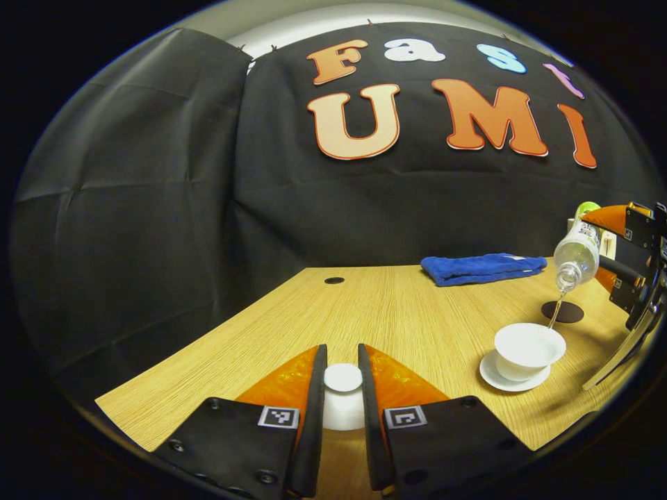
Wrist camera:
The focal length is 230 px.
Prompt: camera to the spot at pixel (152,205) distance pls
Response: 15.7 inches

Prompt: From this vantage point, how far off is the spot at pixel (299,302)?
Response: 19.5 inches

Prompt: How far back from the lens is the spot at pixel (481,262)?
Response: 20.8 inches

